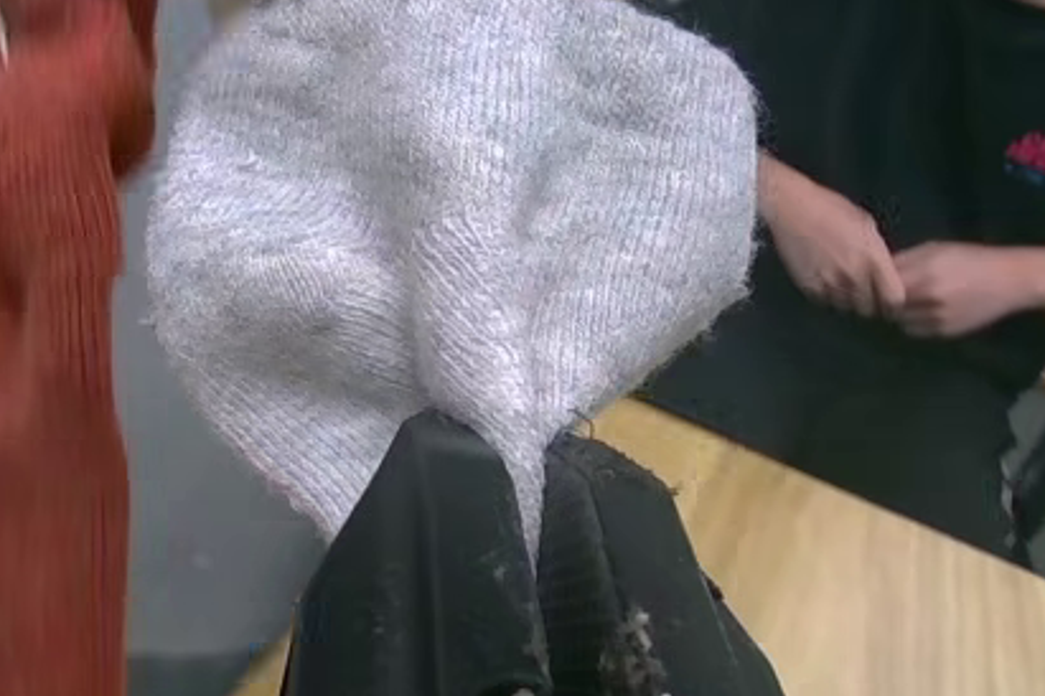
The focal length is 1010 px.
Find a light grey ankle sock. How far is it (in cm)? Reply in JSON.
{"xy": [458, 184], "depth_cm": 9.5}
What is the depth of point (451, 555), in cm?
6.9
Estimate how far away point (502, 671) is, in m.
0.062
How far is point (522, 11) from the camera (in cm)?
11.1
